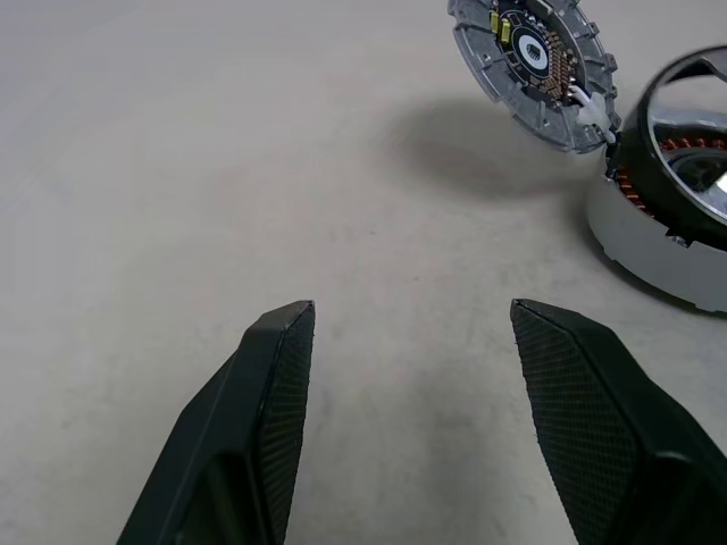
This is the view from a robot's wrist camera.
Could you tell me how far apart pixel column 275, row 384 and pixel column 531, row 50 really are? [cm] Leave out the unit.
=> 16.4
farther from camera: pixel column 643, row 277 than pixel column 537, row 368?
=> Yes.
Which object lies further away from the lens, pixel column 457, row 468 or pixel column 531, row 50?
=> pixel column 531, row 50
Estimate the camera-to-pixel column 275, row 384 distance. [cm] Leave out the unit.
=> 6.9
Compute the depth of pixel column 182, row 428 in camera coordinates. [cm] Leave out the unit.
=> 6.3
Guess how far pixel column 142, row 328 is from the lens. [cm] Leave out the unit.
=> 16.7
